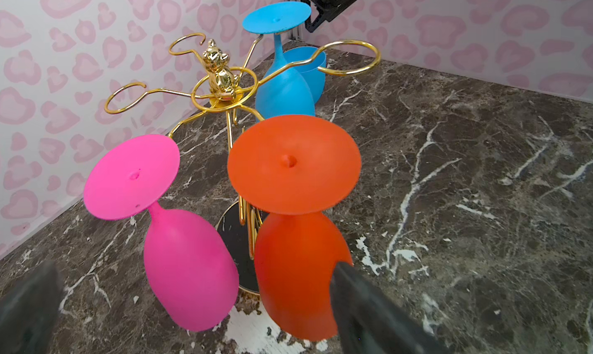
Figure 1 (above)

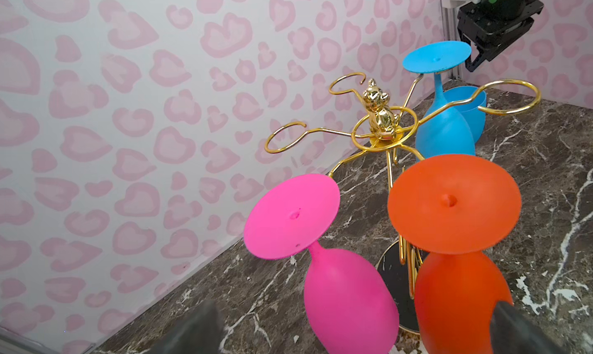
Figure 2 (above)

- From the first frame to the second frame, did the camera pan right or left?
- left
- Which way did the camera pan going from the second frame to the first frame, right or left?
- right
